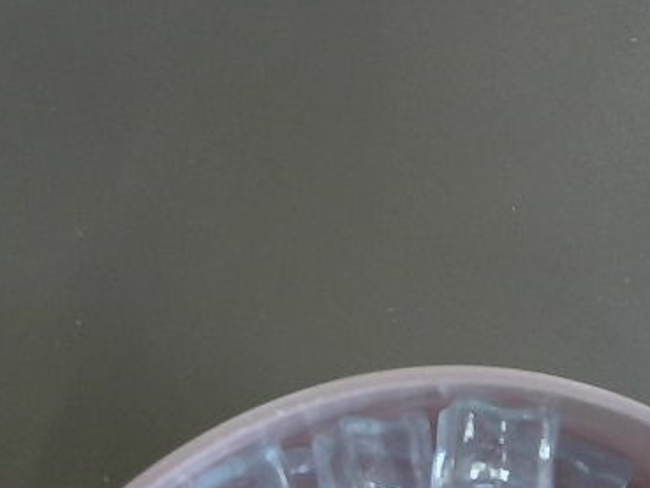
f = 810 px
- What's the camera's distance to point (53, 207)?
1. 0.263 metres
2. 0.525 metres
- 1. 0.263 metres
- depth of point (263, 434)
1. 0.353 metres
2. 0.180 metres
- 2. 0.180 metres
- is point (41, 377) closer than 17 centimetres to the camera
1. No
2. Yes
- 1. No
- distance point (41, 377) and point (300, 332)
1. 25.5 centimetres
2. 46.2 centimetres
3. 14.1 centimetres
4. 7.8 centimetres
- 4. 7.8 centimetres
